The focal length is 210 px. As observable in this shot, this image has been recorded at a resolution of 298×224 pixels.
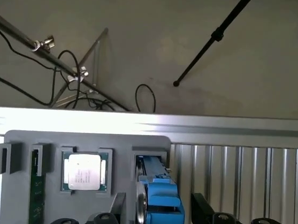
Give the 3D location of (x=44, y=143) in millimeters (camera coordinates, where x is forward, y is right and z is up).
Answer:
(252, -129, -38)

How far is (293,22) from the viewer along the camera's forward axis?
46.94 inches

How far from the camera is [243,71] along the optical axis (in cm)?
115.3

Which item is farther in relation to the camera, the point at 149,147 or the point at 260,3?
the point at 260,3

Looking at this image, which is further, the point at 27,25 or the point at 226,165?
the point at 27,25

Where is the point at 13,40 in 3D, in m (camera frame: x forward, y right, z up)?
(1.088, -0.715, 0.376)

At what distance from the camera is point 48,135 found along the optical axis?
257 millimetres

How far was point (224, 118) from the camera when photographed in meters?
0.276

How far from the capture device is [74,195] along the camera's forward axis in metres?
0.254

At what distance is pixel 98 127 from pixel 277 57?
1226mm

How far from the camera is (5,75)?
1.075 metres

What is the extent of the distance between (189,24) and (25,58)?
89.0 cm

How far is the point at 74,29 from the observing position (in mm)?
1115

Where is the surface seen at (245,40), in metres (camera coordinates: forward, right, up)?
(1.169, 0.526, 0.387)

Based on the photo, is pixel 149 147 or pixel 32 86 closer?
pixel 149 147

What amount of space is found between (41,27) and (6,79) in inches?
12.95

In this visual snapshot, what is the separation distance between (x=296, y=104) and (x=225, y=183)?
3.717 ft

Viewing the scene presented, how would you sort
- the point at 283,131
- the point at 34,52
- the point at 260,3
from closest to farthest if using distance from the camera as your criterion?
the point at 283,131, the point at 34,52, the point at 260,3

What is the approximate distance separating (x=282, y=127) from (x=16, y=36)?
1.499ft

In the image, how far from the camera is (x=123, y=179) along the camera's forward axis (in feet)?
0.842

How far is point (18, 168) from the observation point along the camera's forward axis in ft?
0.807

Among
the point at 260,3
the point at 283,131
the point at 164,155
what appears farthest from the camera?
the point at 260,3

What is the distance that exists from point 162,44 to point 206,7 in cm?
32.2
